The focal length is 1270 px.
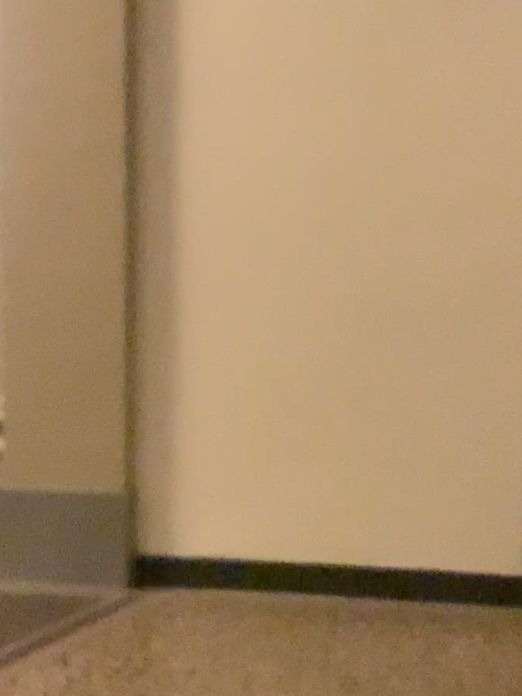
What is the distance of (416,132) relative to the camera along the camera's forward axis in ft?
11.6

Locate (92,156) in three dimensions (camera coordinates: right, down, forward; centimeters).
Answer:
(-49, -55, 375)

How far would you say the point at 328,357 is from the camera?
3.58 metres

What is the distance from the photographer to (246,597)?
3465mm

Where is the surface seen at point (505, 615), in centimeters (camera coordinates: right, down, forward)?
(65, 71, 329)

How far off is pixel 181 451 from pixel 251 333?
402mm

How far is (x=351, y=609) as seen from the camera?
3333 millimetres

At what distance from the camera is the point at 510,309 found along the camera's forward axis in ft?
11.3

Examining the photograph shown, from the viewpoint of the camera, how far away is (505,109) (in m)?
3.46

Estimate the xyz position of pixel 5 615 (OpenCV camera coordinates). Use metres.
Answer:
(-0.65, 0.68, 3.21)

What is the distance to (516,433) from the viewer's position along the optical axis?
344 cm

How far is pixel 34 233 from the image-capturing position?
3700 millimetres

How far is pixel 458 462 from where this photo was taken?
11.4ft
